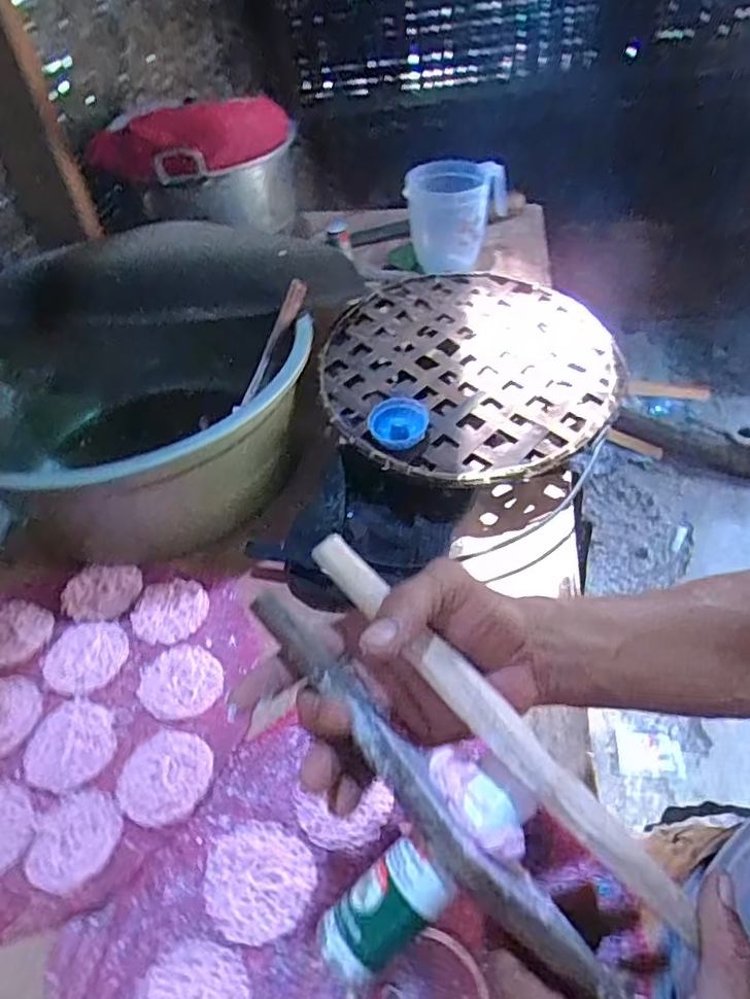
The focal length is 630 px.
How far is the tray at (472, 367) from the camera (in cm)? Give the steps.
Edge pixels: (320, 378), (626, 378)
Real span ≈ 35.3 cm
Span in pixels = 626 − 320 = 306 px
Depth = focal length × real span ÷ span in pixels = 630 × 35.3 ÷ 306 = 72.7 cm
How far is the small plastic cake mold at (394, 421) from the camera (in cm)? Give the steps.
Edge pixels: (366, 424), (429, 424)
Real span ≈ 6.7 cm
Span in pixels = 429 − 366 = 63 px
Depth = focal length × real span ÷ span in pixels = 630 × 6.7 ÷ 63 = 67.0 cm
